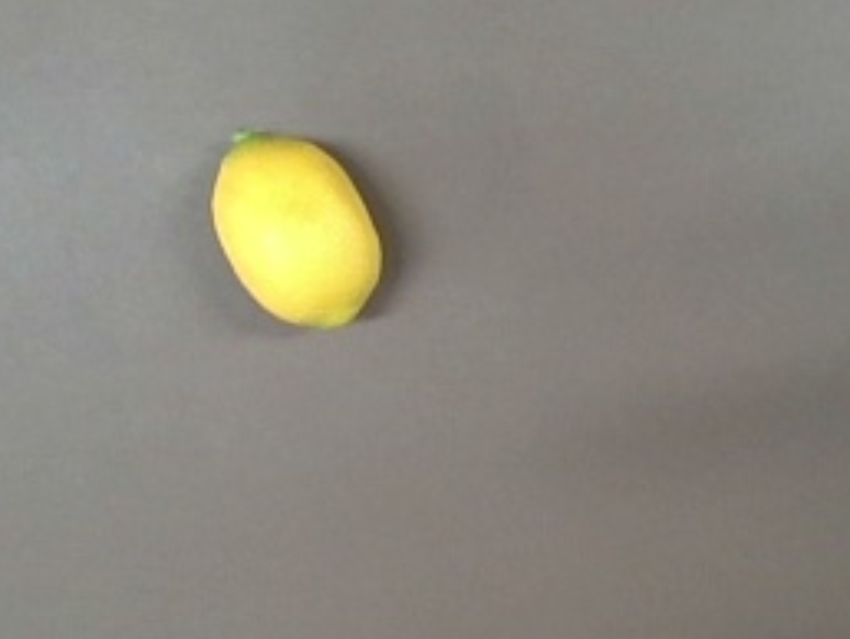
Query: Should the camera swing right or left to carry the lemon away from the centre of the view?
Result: Right
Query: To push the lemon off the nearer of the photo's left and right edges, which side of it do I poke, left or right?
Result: Right
